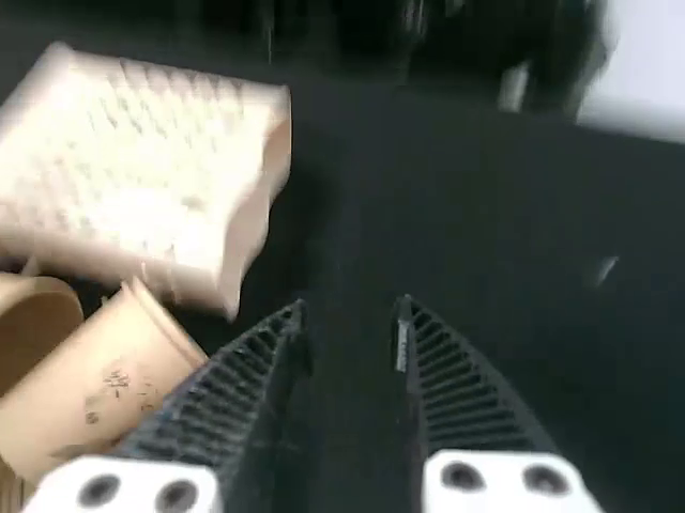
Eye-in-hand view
- Taking 5 inches as the threshold, is point [450, 439] beyond it from the camera? (Y/N)
- N
- Taking 22 inches as the threshold, is point [441, 233] beyond it from the camera? (Y/N)
- N
- Taking 30 inches as the threshold, is point [406, 283] beyond it from the camera? (Y/N)
- N
